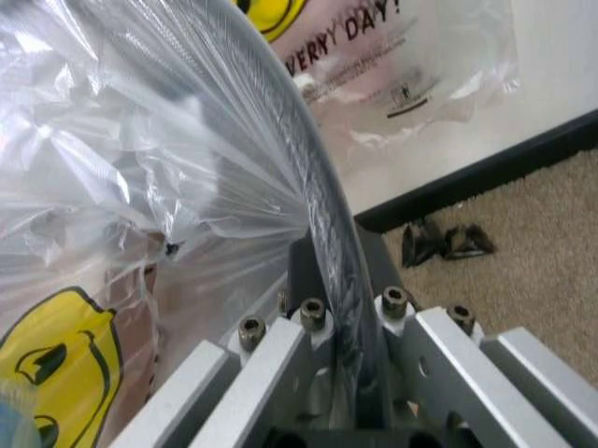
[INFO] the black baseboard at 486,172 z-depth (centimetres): 43.0
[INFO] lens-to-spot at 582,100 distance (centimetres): 36.2
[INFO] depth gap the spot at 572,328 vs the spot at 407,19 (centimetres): 9.8
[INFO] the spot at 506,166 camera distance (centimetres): 42.0
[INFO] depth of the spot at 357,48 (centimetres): 27.2
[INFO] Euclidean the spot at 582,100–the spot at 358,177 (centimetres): 27.5
